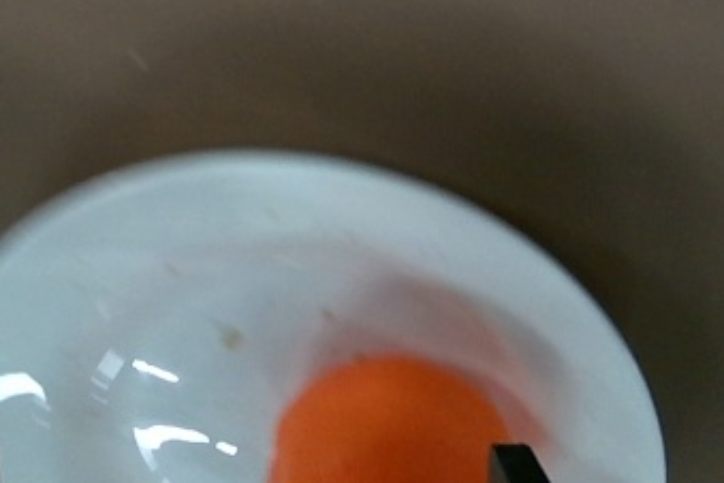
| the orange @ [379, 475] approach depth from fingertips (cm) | 6.4 |
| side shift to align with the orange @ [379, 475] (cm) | right by 3.3 |
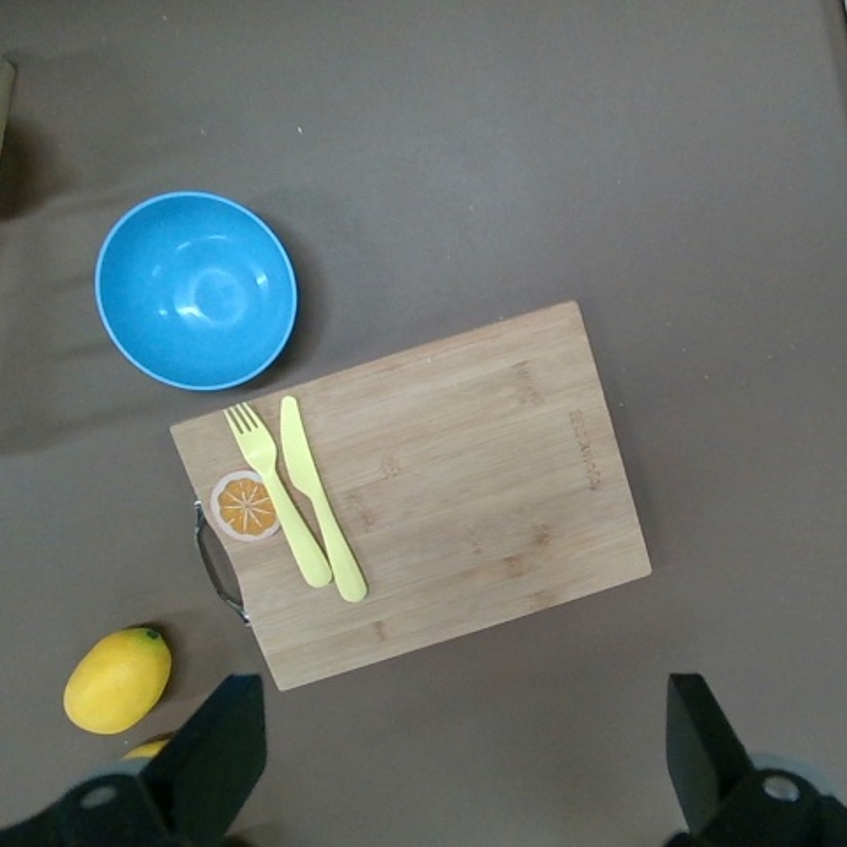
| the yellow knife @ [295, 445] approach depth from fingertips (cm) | 36.7 |
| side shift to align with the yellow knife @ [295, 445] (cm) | left by 15.6 |
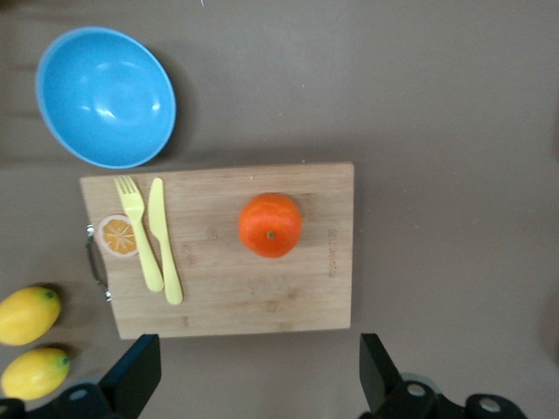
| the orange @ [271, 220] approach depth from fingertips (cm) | 20.3 |
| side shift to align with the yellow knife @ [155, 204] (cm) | left by 14.4 |
